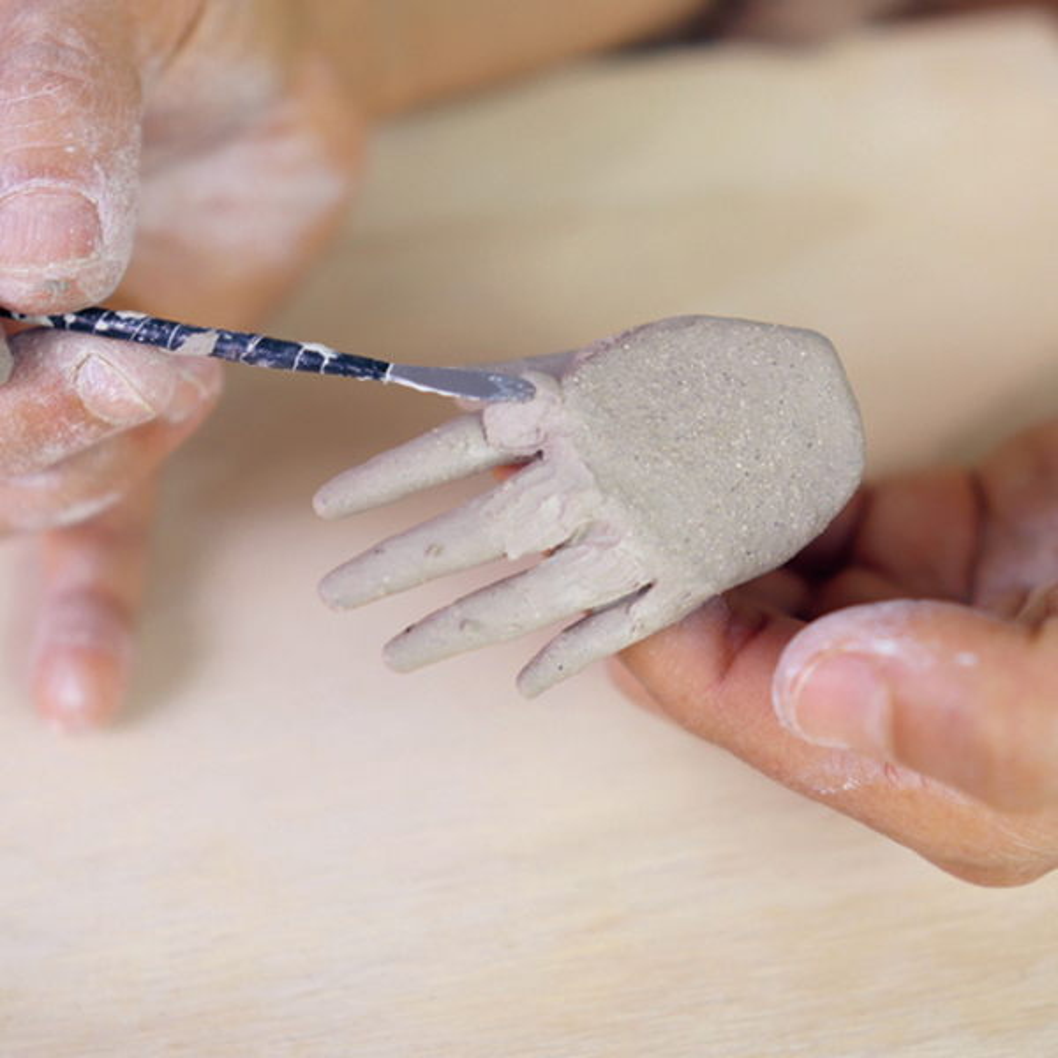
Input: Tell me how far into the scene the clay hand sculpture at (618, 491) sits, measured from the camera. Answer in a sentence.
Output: The clay hand sculpture at (618, 491) has a depth from the camera of 8.4 in.
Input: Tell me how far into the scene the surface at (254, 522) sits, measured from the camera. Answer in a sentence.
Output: The surface at (254, 522) has a depth from the camera of 11.4 in.
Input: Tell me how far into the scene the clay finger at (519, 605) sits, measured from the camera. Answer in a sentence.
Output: The clay finger at (519, 605) has a depth from the camera of 8.3 in.
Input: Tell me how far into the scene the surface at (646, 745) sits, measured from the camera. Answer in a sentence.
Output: The surface at (646, 745) has a depth from the camera of 10.1 in.
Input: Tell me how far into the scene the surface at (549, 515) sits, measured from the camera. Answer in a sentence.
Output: The surface at (549, 515) has a depth from the camera of 8.4 in.
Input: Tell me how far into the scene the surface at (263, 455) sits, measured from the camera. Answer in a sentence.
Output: The surface at (263, 455) has a depth from the camera of 11.7 in.
